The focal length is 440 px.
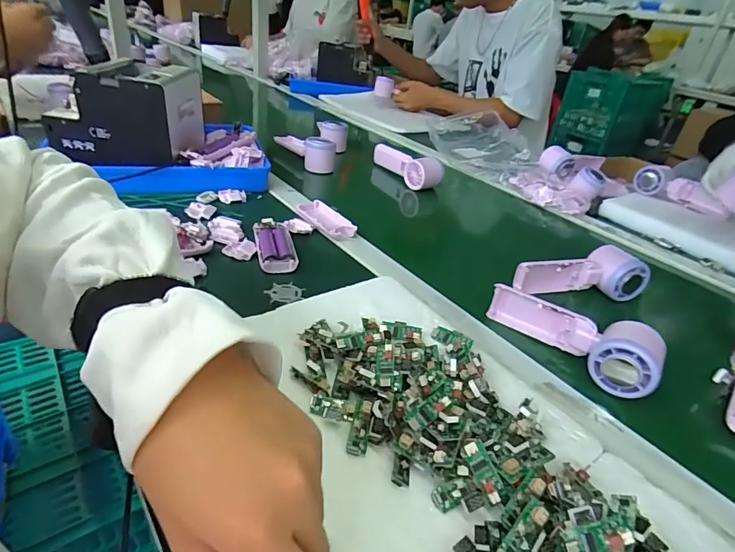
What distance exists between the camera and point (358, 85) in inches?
54.27

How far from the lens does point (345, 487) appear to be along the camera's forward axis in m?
0.280

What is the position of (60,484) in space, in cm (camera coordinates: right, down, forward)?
(-42.9, 29.2, 61.1)

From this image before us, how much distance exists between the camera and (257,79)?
61.44 inches

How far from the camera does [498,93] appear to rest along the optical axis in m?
1.231

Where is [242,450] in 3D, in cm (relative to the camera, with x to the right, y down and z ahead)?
(-5.3, 7.4, 18.5)

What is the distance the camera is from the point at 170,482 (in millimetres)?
191

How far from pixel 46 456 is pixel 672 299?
1043 mm

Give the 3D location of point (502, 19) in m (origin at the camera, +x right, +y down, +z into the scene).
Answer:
(0.374, -0.709, 1.206)

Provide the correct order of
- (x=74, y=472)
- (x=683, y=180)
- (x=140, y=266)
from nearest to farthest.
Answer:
(x=140, y=266) < (x=74, y=472) < (x=683, y=180)

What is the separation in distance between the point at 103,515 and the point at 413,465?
51.7cm

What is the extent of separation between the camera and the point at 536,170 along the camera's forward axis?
0.879 m

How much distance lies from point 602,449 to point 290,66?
155.5cm

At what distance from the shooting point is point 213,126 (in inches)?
31.05

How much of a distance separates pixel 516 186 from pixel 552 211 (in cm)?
9.7

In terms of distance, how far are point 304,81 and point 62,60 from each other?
68.0 centimetres

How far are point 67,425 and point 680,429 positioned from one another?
2.703 feet

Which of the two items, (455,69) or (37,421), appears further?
(455,69)

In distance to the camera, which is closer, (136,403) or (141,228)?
(136,403)

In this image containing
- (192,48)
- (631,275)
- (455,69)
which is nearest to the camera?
(631,275)

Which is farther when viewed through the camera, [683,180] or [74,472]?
[683,180]

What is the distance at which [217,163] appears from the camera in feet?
2.158

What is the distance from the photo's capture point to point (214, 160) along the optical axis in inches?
26.11
